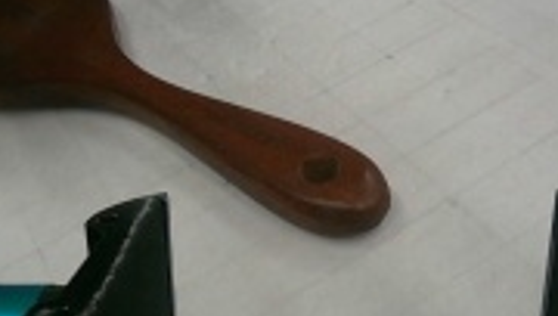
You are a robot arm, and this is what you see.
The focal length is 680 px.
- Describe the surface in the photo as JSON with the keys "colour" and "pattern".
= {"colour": "pale grey or off-white", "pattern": "faint lines"}
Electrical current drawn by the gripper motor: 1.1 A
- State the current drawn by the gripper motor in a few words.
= 1.1 A
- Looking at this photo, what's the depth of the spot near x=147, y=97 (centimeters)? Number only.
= 20.4
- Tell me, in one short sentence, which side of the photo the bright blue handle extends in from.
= The handle is reddish-brown, not bright blue, and it extends in from the left.
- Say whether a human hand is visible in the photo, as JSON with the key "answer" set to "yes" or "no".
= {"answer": "no"}
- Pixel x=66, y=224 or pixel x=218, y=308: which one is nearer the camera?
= pixel x=218, y=308
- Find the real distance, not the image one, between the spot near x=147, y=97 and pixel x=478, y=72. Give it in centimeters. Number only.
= 9.8
